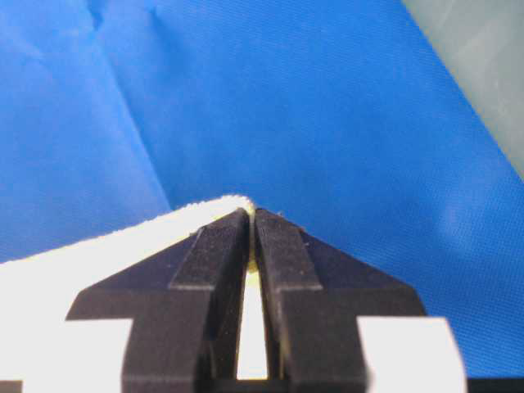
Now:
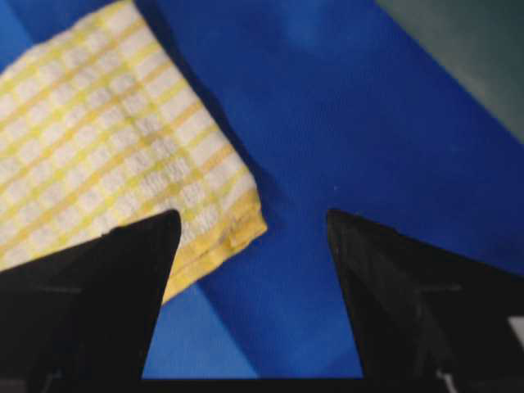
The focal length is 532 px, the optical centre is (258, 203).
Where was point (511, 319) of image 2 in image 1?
on the gripper
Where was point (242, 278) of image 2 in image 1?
out of view
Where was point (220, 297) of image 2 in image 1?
out of view
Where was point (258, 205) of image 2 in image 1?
out of view
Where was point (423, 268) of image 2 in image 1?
on the gripper
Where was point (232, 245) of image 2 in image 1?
out of view
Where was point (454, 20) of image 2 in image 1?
out of view
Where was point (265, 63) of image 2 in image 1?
[420, 269]
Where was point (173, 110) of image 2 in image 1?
hidden
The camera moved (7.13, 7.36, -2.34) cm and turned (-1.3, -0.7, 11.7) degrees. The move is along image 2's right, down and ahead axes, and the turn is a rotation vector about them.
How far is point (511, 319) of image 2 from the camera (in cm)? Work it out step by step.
Match in image 1: it moves with the camera, so can't triangulate
Depth ≈ 7.9 cm
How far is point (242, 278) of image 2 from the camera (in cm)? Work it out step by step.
Match in image 1: out of view, so can't triangulate
Depth ≈ 22.1 cm
